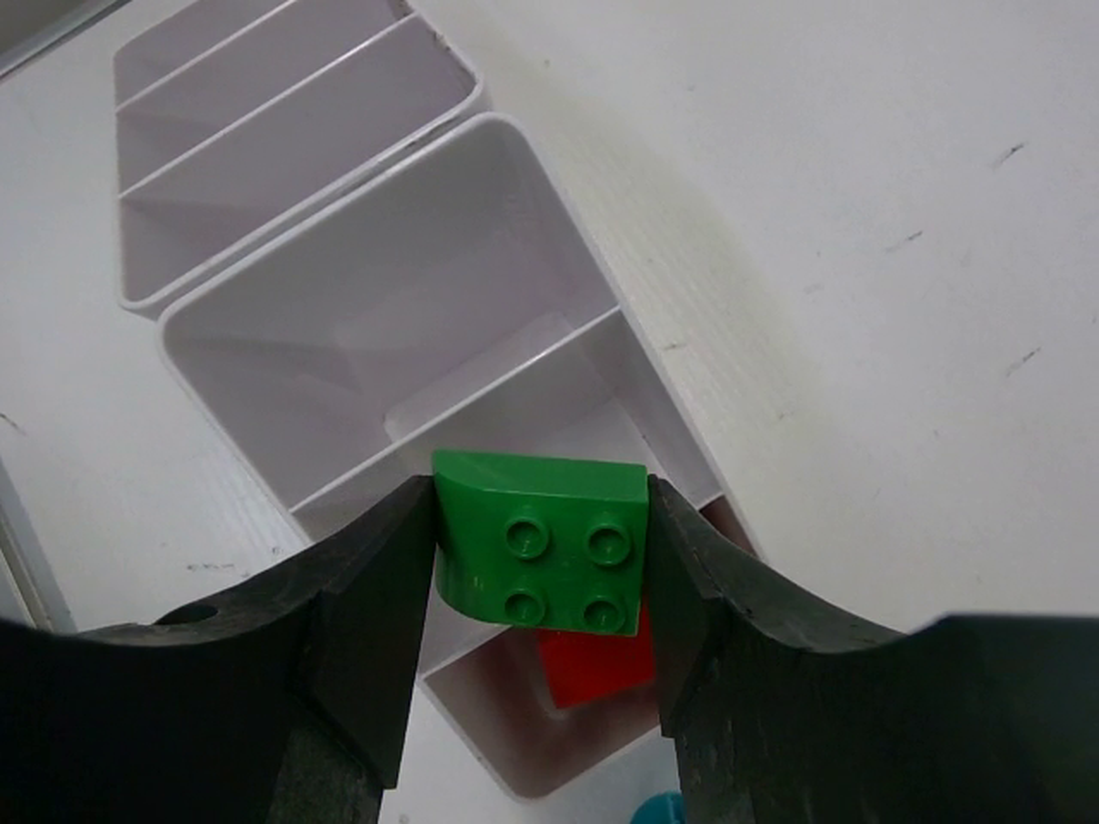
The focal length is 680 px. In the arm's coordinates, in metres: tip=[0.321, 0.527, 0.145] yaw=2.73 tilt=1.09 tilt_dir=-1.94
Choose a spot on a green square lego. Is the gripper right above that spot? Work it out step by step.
Green square lego: pixel (543, 533)
Spot straight below the gripper: (537, 493)
Offset right in the picture ≈ 0.003 m
Offset up in the picture ≈ -0.009 m
Picture right, in the arm's axes = (cos(yaw), sin(yaw)) = (cos(2.73), sin(2.73)) = (-0.916, 0.400)
Picture up, in the arm's axes = (-sin(yaw), cos(yaw)) = (-0.400, -0.916)
Move = offset right × picture right + offset up × picture up = 0.003 × (-0.916, 0.400) + (-0.009) × (-0.400, -0.916) = (0.001, 0.009) m
Goal = tip + move = (0.321, 0.527) + (0.001, 0.009) = (0.322, 0.536) m
Distance to move = √(0.001² + 0.009²) = 0.009 m
Lined up (within 0.02 m)? 0.009 < 0.02, so yes
